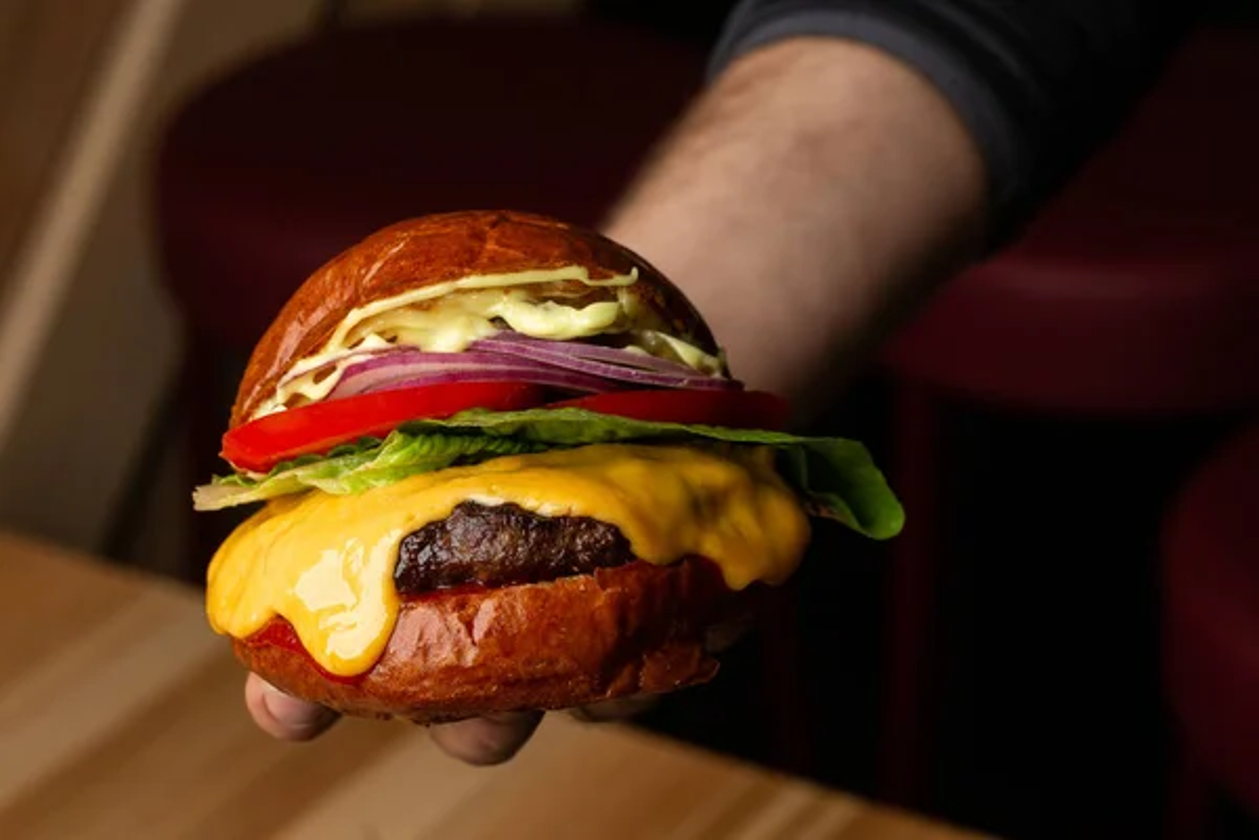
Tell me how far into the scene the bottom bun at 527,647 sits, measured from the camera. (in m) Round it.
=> 0.60m.
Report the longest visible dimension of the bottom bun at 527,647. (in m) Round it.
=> 0.10m.
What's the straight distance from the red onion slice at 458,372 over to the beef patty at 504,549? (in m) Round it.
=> 0.04m.
